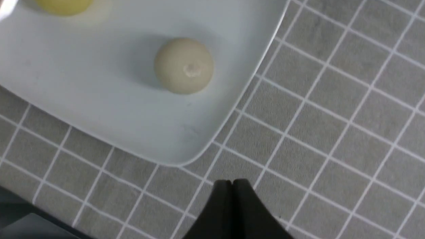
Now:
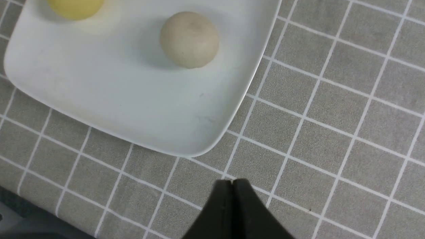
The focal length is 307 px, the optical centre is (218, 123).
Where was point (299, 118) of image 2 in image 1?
[280, 135]
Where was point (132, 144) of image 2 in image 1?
[114, 147]
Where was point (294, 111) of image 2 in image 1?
[277, 128]
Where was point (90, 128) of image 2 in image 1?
[71, 127]
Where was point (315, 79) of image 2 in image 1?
[301, 101]
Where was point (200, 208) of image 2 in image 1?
[179, 208]
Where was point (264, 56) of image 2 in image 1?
[254, 71]
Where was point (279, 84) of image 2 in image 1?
[265, 100]
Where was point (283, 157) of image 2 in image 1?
[261, 169]
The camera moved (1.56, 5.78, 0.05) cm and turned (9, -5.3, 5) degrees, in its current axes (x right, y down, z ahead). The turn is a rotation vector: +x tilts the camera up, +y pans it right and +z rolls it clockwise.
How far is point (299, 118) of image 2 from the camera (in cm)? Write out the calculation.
In image 1: (280, 135)
Lens distortion: small
Without the rotation = (280, 135) rotated by (-9, 5.3, -5) degrees = (315, 178)
Shift in y = 178 - 118 = 60 px
Pixels from centre = 178 - 123 = 55 px
Depth = (focal length * move down - pixels from centre * move ahead) / shift = (307 * 5.78 - 55 * 0.05) / 60 = (1774.46 - 2.75) / 60 = 1771.71 / 60 = 29.5 cm
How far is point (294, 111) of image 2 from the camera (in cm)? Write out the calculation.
In image 1: (277, 128)
Lens distortion: small
Without the rotation = (277, 128) rotated by (-9, 5.3, -5) degrees = (311, 171)
Shift in y = 171 - 111 = 60 px
Pixels from centre = 171 - 123 = 48 px
Depth = (focal length * move down - pixels from centre * move ahead) / shift = (307 * 5.78 - 48 * 0.05) / 60 = (1774.46 - 2.4) / 60 = 1772.06 / 60 = 29.5 cm
